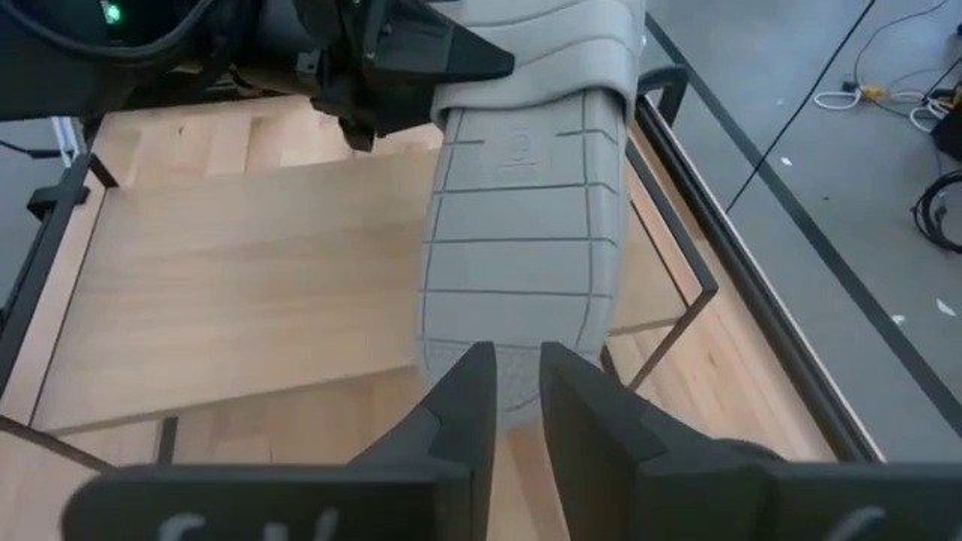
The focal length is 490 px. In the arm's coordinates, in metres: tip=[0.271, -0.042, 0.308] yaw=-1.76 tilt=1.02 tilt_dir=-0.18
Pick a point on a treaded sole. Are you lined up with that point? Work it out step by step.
Treaded sole: pixel (526, 212)
Spot straight below the gripper: (504, 522)
Offset right in the image ≈ 0.011 m
Offset up in the image ≈ 0.114 m
Image right, in the arm's axes = (cos(yaw), sin(yaw)) = (cos(-1.76), sin(-1.76)) = (-0.188, -0.982)
Image up, in the arm's axes = (-sin(yaw), cos(yaw)) = (0.982, -0.188)
Move = offset right × image right + offset up × image up = 0.011 × (-0.188, -0.982) + 0.114 × (0.982, -0.188) = (0.110, -0.032) m
Goal = tip + move = (0.271, -0.042) + (0.110, -0.032) = (0.381, -0.074) m
Length of the move = √(0.110² + (-0.032)²) = 0.115 m
Lined up (within 0.02 m)? 0.115 ≥ 0.02, so no
